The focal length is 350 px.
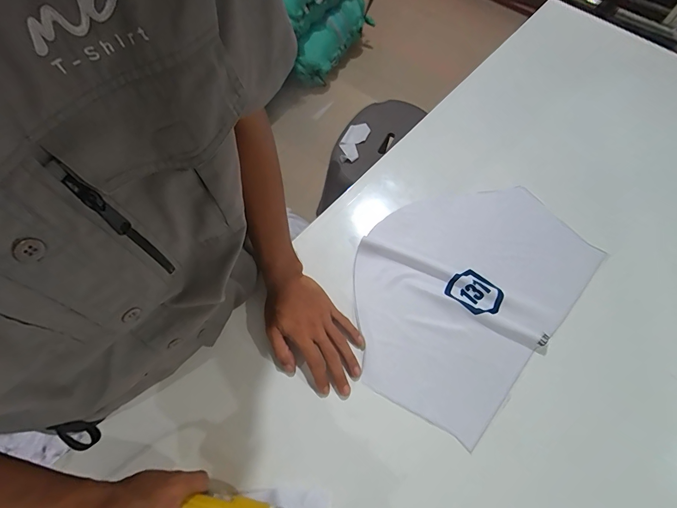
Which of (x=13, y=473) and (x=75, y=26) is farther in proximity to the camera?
(x=13, y=473)

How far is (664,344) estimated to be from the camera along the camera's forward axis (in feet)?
2.921

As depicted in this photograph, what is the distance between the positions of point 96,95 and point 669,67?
3.207ft

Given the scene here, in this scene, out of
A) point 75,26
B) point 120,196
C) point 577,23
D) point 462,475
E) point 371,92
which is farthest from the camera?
point 371,92

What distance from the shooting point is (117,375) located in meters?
0.327

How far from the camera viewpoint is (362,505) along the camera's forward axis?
0.438m

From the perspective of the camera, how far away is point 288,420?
482 millimetres

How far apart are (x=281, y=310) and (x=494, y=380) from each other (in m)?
0.308

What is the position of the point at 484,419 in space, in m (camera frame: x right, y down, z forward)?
(0.192, 0.219, 0.465)

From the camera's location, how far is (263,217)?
0.471m

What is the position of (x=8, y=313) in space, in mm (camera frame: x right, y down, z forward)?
(-205, 37, 219)

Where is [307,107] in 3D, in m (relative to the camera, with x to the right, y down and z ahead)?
(-0.163, -0.774, 1.864)

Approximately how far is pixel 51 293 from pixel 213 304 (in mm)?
142

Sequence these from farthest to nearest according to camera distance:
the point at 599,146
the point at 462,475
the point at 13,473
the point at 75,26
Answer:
the point at 599,146 > the point at 462,475 > the point at 13,473 > the point at 75,26

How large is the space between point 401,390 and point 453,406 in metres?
0.070

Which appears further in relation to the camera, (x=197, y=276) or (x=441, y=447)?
(x=441, y=447)

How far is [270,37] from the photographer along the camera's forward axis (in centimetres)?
32.2

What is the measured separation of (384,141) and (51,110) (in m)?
1.045

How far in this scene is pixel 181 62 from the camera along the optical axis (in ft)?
0.676

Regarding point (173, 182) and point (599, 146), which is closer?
point (173, 182)

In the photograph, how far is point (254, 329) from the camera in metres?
0.528

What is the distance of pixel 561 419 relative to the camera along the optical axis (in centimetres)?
86.6

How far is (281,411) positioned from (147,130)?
1.307 feet
